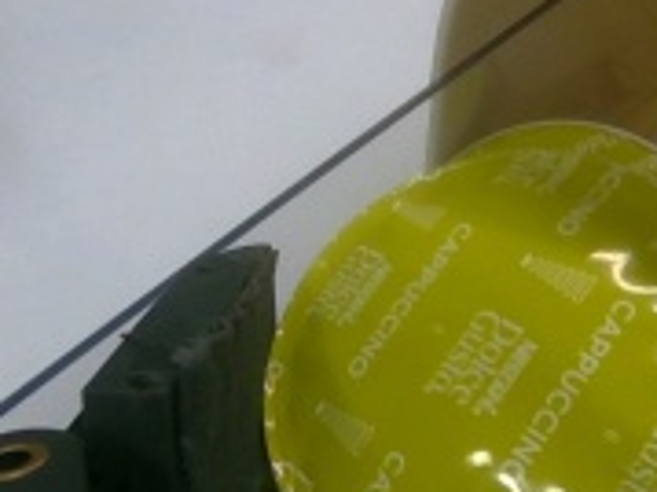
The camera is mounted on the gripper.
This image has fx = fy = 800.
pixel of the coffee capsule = (501, 365)
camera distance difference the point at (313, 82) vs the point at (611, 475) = 26.9 cm
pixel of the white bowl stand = can't see any white bowl stand
